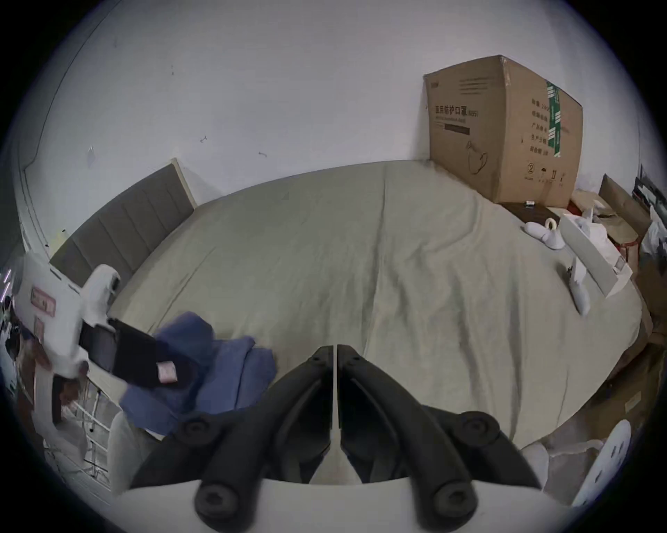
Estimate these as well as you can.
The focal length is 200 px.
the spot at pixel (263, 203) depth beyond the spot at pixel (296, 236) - 25.1 centimeters.
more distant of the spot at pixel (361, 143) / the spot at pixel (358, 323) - The spot at pixel (361, 143).
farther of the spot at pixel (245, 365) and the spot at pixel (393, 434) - The spot at pixel (245, 365).
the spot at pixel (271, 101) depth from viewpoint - 74.4 centimeters.
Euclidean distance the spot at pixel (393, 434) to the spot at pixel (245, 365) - 25.3 centimeters.
